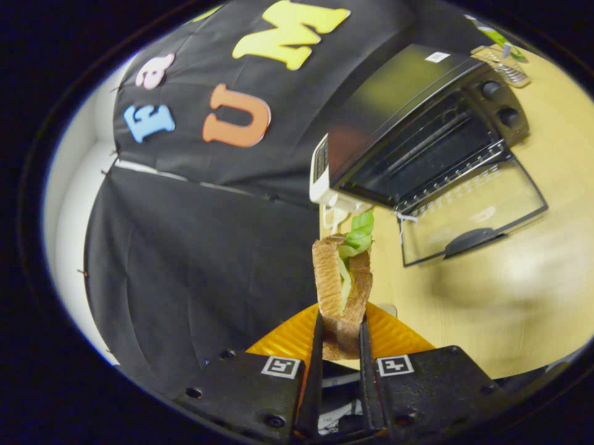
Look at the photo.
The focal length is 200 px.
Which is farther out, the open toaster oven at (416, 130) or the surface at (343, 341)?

the open toaster oven at (416, 130)

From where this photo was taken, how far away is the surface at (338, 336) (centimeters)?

about 9.8 cm

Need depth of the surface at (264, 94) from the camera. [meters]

about 0.584 m

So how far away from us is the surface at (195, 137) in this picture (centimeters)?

about 78.1 cm

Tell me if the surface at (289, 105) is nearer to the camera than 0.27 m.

no

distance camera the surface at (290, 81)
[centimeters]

about 52.5 cm

